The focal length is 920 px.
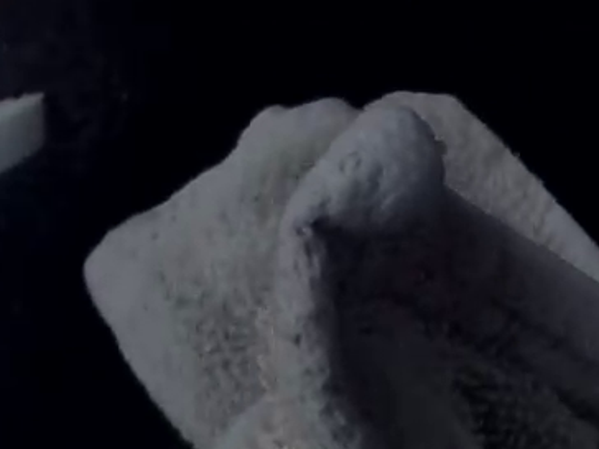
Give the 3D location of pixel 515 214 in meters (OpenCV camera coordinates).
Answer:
(0.049, -0.002, 0.202)

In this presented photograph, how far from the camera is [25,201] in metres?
0.303

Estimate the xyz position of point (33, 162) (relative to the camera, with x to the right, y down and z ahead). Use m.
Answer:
(-0.094, -0.022, 0.309)

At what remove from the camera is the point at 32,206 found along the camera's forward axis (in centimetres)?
30.0

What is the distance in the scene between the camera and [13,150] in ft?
0.708

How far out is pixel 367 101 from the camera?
25.3cm

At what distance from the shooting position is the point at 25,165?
31.0cm

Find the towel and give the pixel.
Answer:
(190, 277)

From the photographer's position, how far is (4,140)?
0.212m

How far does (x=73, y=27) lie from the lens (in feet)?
1.085

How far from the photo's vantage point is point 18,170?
31.1cm
